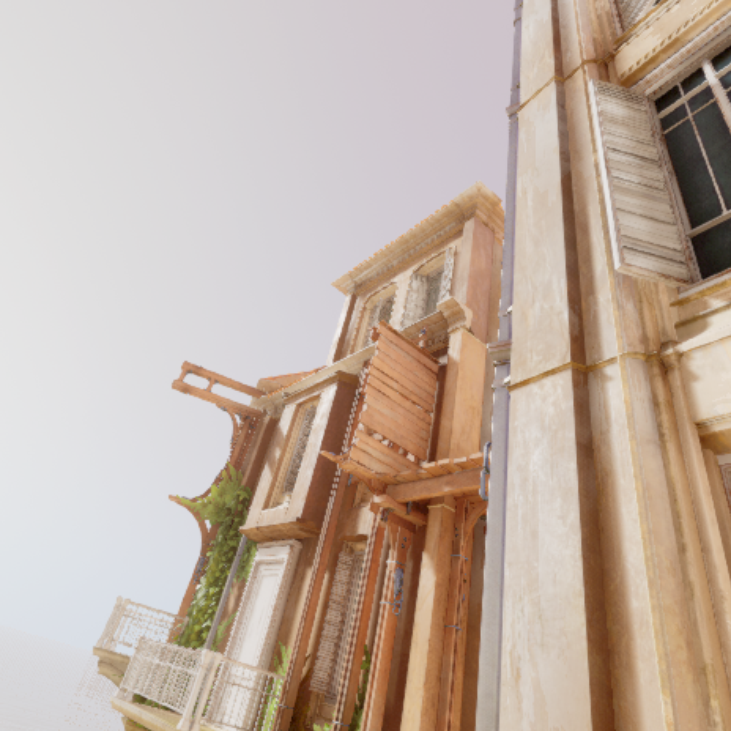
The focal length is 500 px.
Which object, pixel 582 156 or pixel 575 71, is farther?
pixel 575 71

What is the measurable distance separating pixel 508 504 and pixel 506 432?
2.36 feet

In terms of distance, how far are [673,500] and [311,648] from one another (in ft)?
30.5

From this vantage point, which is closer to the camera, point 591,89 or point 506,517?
point 506,517

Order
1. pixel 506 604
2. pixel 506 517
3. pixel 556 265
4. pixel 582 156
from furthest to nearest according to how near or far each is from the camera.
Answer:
pixel 582 156, pixel 556 265, pixel 506 517, pixel 506 604

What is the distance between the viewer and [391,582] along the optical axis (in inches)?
353

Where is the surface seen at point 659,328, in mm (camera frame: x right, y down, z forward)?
(1803, -244, 3176)

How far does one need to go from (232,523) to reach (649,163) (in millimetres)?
13955

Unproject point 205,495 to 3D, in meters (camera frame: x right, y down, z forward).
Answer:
(-4.89, 3.86, 15.59)

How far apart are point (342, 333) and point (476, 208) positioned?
551 centimetres

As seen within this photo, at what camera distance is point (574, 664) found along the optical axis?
2.49m

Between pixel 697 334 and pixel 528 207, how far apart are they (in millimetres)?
2044

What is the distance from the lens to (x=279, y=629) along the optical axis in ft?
36.9

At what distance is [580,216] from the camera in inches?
160

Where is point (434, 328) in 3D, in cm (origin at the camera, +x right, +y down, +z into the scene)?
(158, -92, 1189)

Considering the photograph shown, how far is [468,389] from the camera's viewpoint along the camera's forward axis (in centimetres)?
1049

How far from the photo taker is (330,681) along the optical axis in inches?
388

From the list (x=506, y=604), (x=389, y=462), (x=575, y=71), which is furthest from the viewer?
(x=389, y=462)

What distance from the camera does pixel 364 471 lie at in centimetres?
918

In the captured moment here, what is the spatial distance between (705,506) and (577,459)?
0.61 meters

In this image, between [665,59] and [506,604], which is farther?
[665,59]

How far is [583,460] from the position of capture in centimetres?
297

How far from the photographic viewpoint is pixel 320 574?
1078cm
